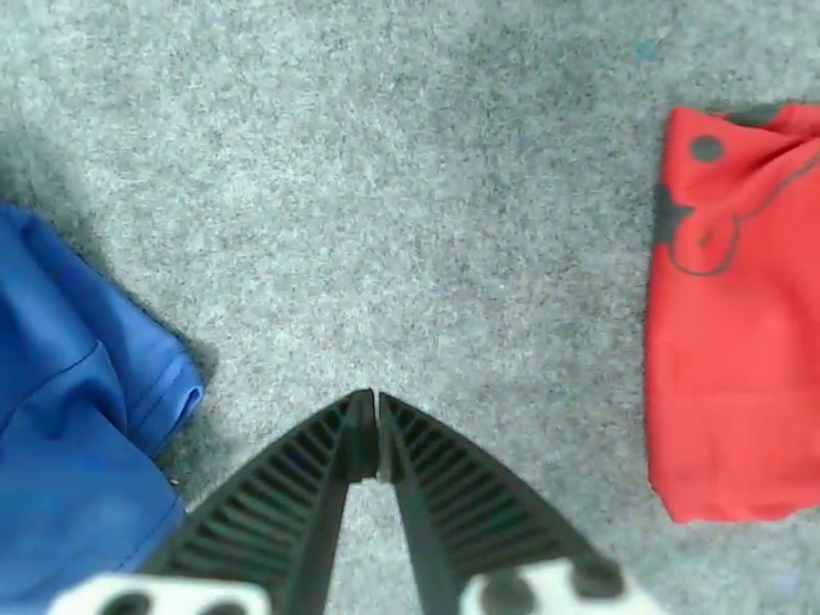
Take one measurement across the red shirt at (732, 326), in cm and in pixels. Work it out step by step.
Real size ~ 15.5 cm
Edges: (732, 113), (732, 522)
Apparent size = 522 - 113 = 409 px
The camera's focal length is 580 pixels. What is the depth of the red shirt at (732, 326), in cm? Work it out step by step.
Distance from the camera = focal length * real size / apparent size = 580 * 15.5 / 409 = 22.0 cm
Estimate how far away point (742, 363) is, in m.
0.212
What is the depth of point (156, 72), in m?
0.208
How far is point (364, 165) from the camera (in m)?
0.216
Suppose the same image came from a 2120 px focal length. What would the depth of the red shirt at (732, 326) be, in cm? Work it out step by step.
Distance from the camera = focal length * real size / apparent size = 2120 * 15.5 / 409 = 80.3 cm
